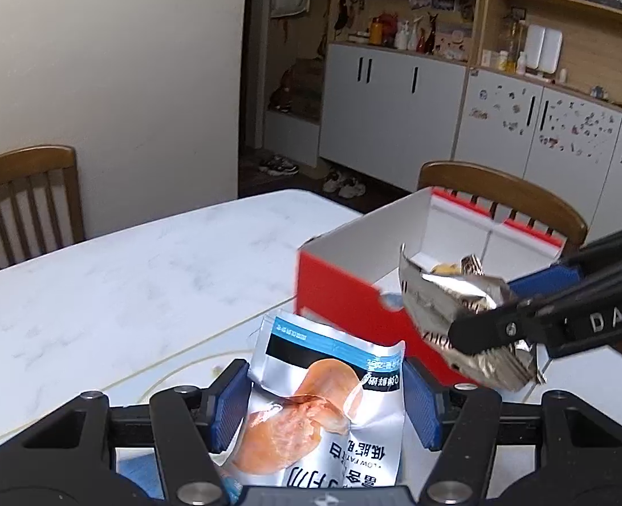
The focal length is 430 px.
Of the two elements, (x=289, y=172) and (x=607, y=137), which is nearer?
(x=607, y=137)

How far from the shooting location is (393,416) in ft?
0.46

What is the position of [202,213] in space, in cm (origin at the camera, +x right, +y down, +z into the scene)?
(-18.5, -6.7, 70.7)

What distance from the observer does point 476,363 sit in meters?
0.20

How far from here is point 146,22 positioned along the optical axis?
102.8cm

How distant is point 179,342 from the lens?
17.18 inches

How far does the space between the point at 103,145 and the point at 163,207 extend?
307 mm

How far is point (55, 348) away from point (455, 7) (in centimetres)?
256.5

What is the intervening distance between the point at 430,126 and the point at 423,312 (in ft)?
7.05

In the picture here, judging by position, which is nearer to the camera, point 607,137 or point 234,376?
point 234,376

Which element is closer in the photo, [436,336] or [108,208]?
[436,336]

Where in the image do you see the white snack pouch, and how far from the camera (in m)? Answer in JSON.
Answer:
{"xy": [324, 411], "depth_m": 0.138}

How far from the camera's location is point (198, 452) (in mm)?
72

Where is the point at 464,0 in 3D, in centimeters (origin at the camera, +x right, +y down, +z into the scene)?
(87.8, -148.1, 205.4)

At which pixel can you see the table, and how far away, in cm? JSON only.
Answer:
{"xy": [45, 319], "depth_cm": 43.8}

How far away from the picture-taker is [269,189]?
109.05 inches

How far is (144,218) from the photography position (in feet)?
4.28

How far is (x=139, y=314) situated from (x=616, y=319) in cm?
46.8

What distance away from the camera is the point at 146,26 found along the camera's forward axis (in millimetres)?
1033
